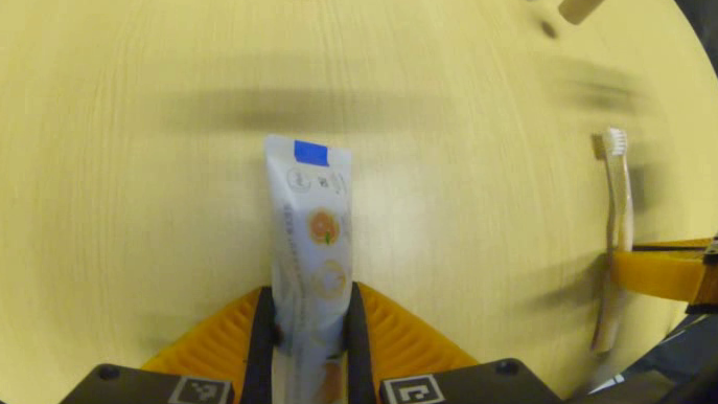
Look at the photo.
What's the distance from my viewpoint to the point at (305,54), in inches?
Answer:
~6.6 inches
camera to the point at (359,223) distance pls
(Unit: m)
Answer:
~0.168 metres
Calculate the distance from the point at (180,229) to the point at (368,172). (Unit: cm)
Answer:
~10.2 centimetres
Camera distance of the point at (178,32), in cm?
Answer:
~15.5 centimetres
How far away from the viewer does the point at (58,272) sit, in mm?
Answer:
~134 millimetres
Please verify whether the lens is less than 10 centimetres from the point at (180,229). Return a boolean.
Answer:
False
